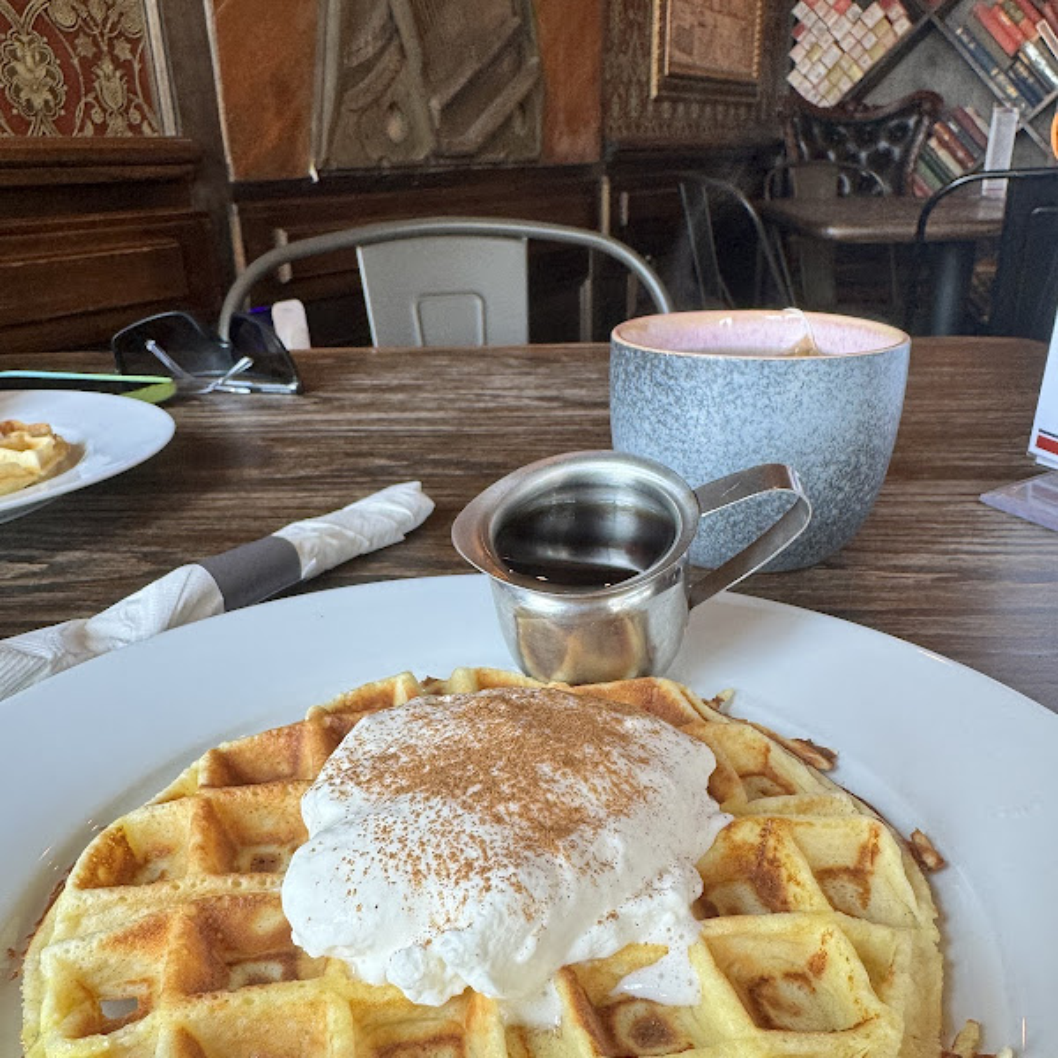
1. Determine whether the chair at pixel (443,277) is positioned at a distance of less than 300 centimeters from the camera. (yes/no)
Yes.
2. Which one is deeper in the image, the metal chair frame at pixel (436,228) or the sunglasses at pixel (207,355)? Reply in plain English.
The metal chair frame, by depth.
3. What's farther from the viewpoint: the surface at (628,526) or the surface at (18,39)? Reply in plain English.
The farther one is the surface at (18,39).
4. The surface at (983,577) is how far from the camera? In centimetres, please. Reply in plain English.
Depth: 64.0 centimeters.
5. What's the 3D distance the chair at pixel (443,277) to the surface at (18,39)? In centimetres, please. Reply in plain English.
That's roughly 50.9 centimeters.
